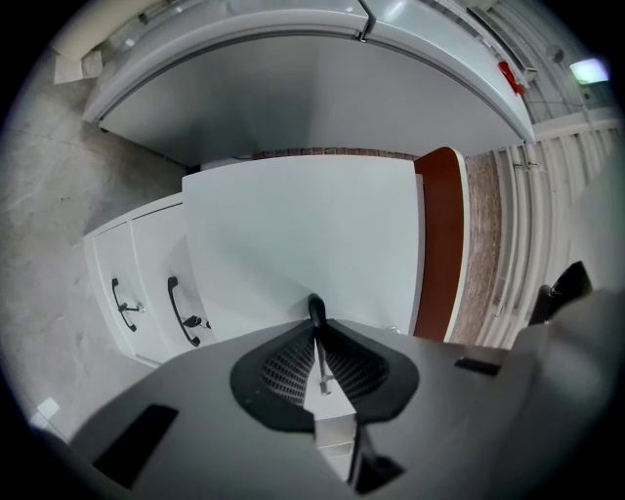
Find the real distance, not the image one, between the surface at (295,129) and the surface at (447,290).
=> 60.6 centimeters
Can you tell how far the surface at (351,345) is from the camera?
=> 7.5 centimeters
Determine whether the surface at (264,138) is located at a distance greater than 100 centimeters from the camera.
=> No
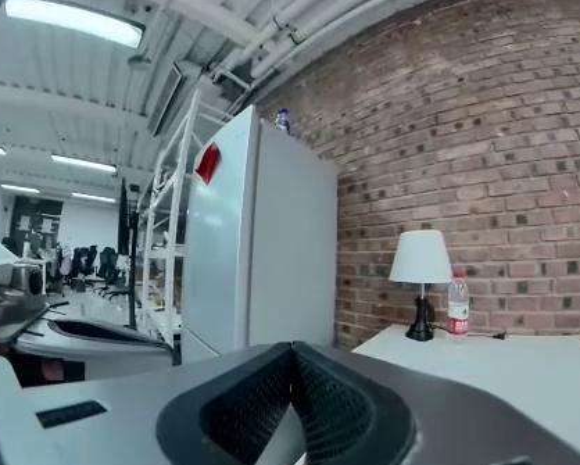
Find the real distance, not the image one, between the surface at (212,67) and the surface at (257,102).
=> 57.5 centimeters
Can you tell how far the surface at (457,228) is from the camera?
=> 67.1 centimeters
Determine whether the surface at (212,67) is located at a distance greater than 100 centimeters from the camera.
=> Yes
